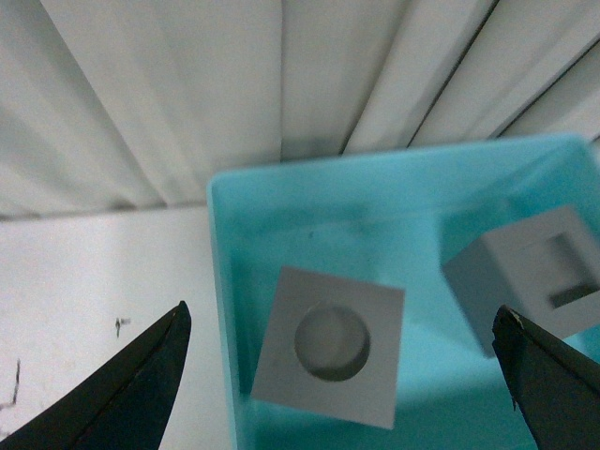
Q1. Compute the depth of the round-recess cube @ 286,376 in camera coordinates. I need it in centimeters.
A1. 23.4 centimeters

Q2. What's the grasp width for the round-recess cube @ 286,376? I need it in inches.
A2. 3.5 inches

